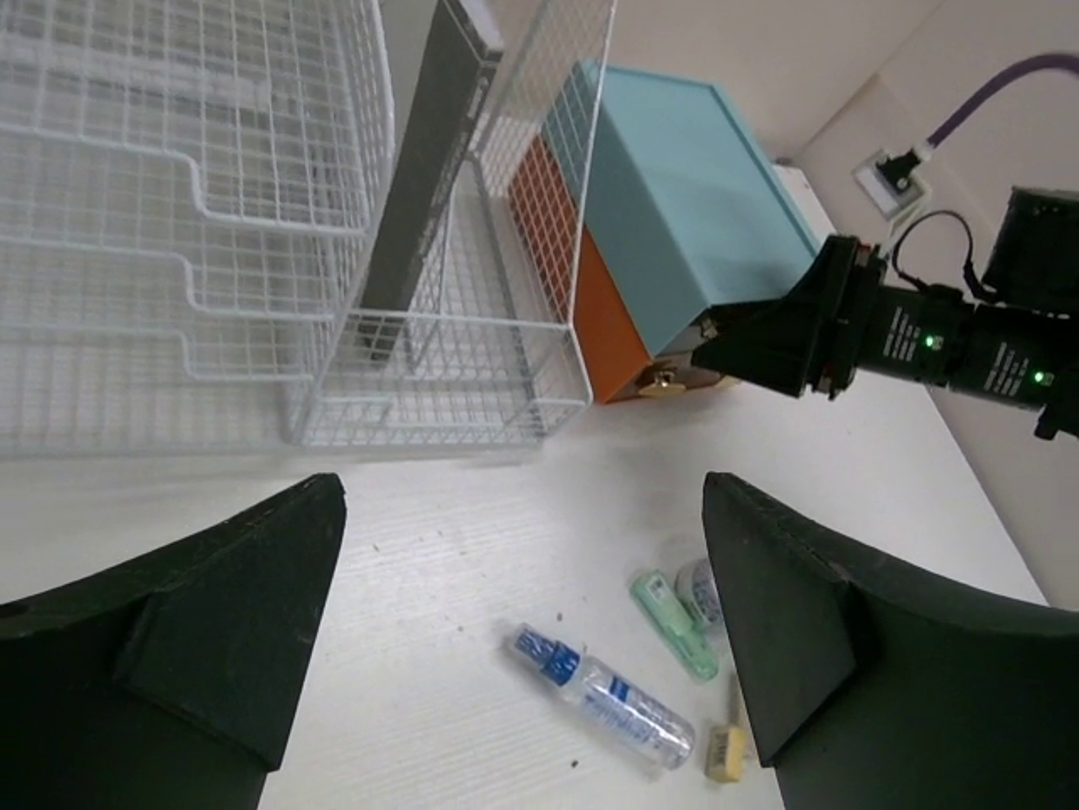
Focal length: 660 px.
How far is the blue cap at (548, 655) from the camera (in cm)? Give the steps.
Physical size ≈ 4.1 cm
Opposite edges: (518, 633), (572, 673)
Apparent size = sqrt((572 - 518)^2 + (673 - 633)^2) = 67 px
Distance from the camera = focal length * physical size / apparent size = 660 * 4.1 / 67 = 40.4 cm
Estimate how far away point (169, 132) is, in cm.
49.1
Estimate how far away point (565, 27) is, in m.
0.625
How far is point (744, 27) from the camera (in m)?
0.691
